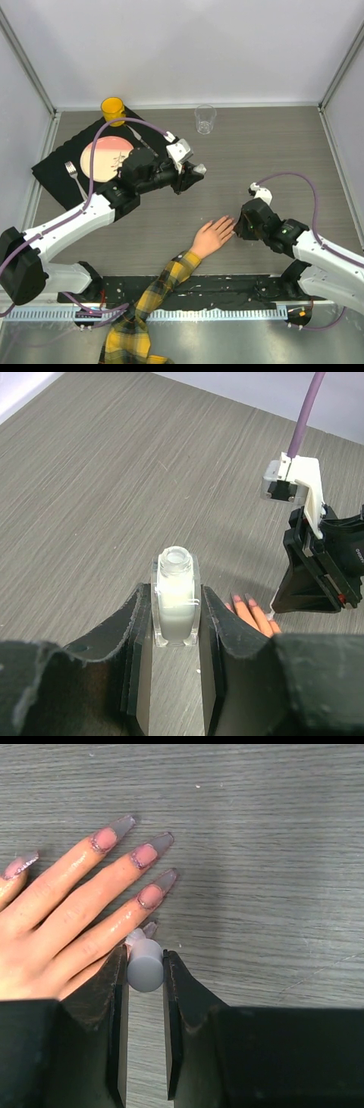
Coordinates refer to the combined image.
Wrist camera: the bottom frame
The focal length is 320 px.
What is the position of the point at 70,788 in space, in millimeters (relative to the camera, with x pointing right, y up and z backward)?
(-60, 74, -166)

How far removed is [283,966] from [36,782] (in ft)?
0.543

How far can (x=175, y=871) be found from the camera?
16.4cm

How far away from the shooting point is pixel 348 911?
6.07 inches

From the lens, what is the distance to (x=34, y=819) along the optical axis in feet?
0.569

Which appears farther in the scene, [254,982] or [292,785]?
[254,982]

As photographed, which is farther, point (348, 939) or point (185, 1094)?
point (348, 939)

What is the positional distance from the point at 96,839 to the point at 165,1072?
14.3 centimetres

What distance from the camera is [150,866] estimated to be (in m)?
0.166

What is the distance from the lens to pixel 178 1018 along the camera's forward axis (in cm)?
7.4

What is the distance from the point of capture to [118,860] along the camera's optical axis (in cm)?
15.6

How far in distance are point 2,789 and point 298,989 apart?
0.196 metres

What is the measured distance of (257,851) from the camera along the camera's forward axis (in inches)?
6.12

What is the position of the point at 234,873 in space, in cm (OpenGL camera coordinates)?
(2.6, 2.6, -16.0)

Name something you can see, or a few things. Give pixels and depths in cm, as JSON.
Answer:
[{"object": "small grey-white brush cap", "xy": [144, 968], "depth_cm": 12.6}]

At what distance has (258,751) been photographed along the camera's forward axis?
145mm

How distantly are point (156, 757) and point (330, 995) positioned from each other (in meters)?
0.146

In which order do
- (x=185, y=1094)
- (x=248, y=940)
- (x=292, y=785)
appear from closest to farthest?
(x=185, y=1094), (x=292, y=785), (x=248, y=940)
